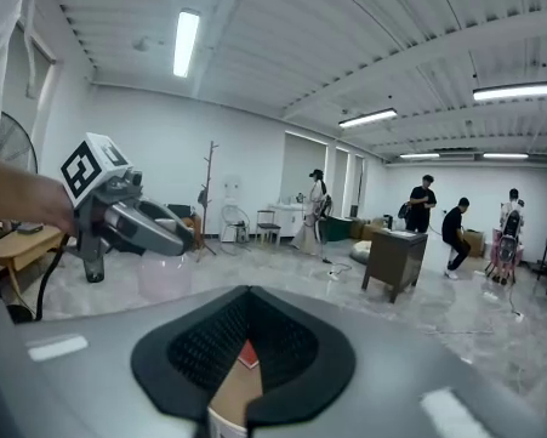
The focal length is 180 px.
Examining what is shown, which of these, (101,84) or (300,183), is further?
(300,183)

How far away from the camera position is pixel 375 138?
15.519 feet

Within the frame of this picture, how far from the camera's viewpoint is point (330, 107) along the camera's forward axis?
325.5cm

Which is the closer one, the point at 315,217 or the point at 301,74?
the point at 301,74

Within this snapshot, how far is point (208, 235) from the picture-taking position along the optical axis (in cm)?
356.7

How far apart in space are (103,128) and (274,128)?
11.528 feet

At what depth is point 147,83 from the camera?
2236 mm

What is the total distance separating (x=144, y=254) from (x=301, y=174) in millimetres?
4511

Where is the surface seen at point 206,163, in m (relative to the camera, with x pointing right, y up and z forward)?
(-1.285, 1.077, 3.275)

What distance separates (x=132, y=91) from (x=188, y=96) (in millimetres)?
1107

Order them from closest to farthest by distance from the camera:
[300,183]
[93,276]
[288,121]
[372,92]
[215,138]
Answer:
[93,276]
[372,92]
[215,138]
[288,121]
[300,183]

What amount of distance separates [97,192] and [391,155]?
7.456m

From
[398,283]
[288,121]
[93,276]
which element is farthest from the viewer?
[288,121]

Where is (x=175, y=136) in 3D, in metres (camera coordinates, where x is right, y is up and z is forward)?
(-1.811, 1.523, 2.879)

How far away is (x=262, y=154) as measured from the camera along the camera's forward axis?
3.812 metres

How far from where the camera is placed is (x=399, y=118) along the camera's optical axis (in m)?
3.228

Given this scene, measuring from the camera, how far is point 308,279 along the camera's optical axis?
2.444 meters

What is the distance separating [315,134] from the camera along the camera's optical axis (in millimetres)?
4473

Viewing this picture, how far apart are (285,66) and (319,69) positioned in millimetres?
497

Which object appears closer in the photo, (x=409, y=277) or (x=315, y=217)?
(x=409, y=277)

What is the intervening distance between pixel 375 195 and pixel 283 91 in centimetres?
491.7

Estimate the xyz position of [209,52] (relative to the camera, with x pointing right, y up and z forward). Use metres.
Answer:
(-0.718, 1.974, 1.575)

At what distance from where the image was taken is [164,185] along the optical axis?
116.99 inches
